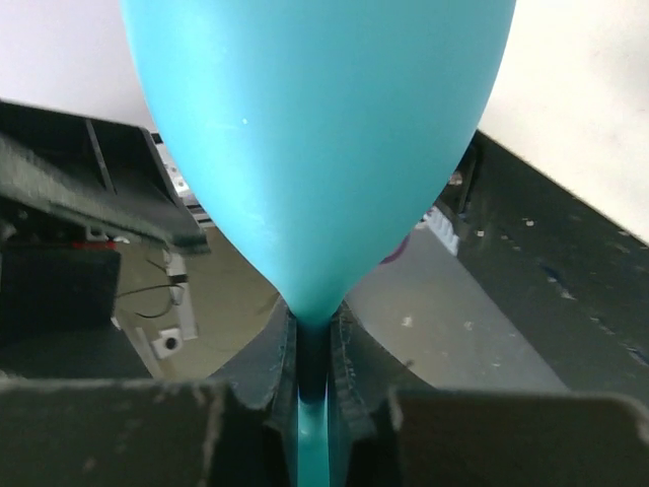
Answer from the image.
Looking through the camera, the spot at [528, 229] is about 34 cm away.
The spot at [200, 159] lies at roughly 9 cm from the camera.
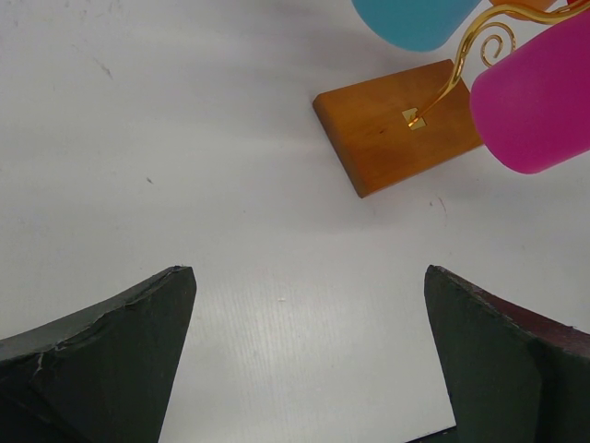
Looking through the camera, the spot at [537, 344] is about 7 cm away.
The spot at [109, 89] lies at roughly 38 cm from the camera.
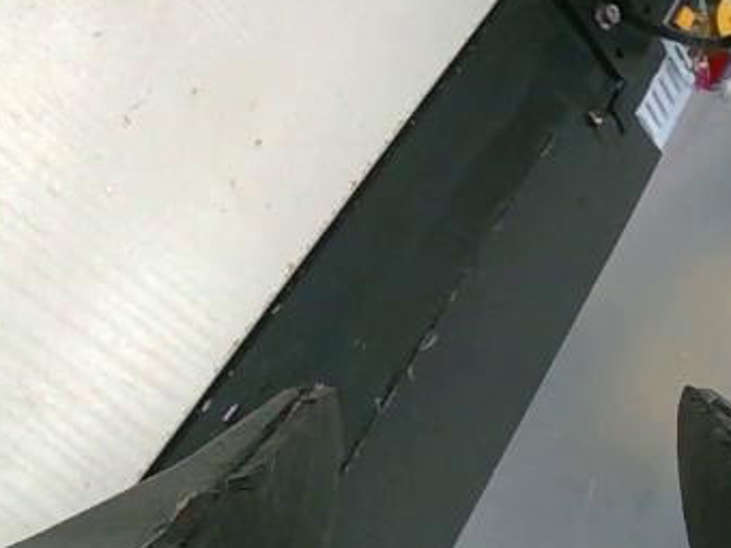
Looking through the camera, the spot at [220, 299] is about 34 cm away.
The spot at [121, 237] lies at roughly 32 cm from the camera.
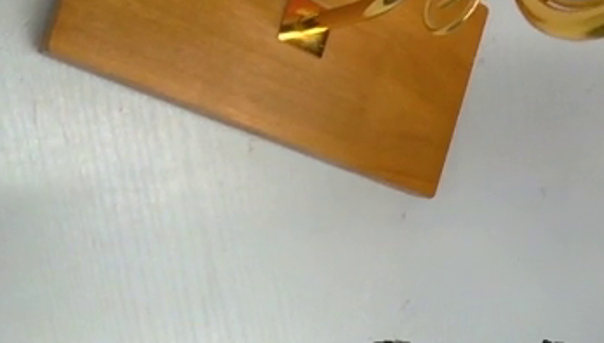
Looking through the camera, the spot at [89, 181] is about 38 cm away.
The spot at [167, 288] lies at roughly 40 cm from the camera.
